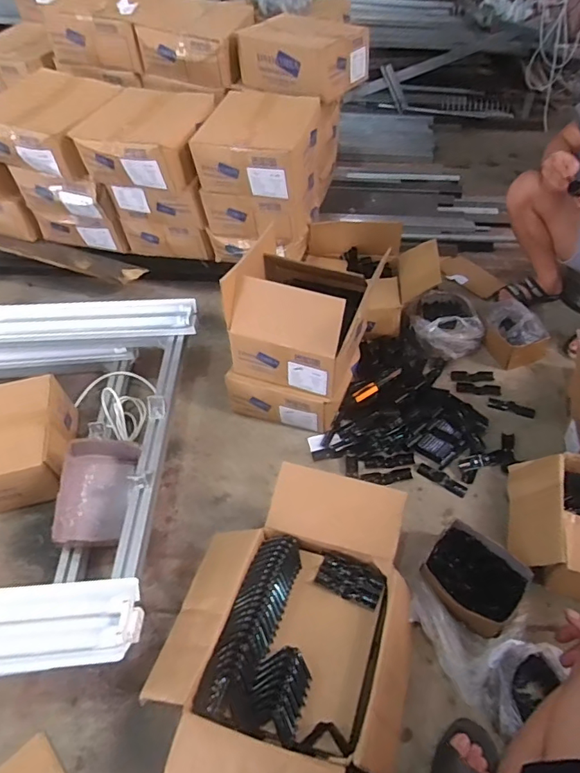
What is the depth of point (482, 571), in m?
0.934
